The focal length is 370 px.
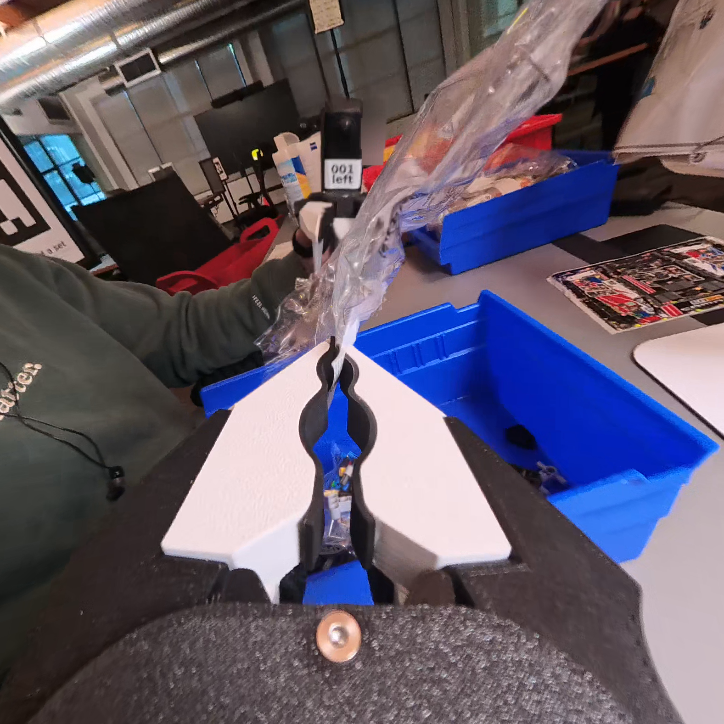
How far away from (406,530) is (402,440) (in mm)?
23

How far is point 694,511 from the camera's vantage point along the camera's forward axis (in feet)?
0.79

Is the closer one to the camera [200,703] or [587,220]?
[200,703]

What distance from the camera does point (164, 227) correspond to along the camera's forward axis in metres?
1.22

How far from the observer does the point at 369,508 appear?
7.1 centimetres

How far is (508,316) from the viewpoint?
0.31m

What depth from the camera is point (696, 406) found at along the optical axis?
11.93 inches

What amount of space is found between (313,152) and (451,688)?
1.39 m

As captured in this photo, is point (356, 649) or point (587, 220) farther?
point (587, 220)

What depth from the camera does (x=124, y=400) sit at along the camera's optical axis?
383 mm

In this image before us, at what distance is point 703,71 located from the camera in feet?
0.96

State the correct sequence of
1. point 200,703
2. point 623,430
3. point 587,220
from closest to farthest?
point 200,703, point 623,430, point 587,220

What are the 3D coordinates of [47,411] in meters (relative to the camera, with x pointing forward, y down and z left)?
(0.308, 0.043, 0.280)

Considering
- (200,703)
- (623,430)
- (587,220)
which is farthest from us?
(587,220)

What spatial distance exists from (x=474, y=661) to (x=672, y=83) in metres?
0.43

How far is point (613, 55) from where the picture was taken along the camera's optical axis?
2568mm

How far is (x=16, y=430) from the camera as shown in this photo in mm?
282

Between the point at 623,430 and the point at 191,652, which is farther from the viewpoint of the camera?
the point at 623,430

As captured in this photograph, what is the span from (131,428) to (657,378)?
0.51 meters

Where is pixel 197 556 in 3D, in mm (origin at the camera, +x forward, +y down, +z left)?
(60, 33, 28)

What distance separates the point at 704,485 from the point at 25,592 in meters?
0.47

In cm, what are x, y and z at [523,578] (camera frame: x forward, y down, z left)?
(6.0, 3.5, -2.6)

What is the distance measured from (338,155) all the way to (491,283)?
306 mm
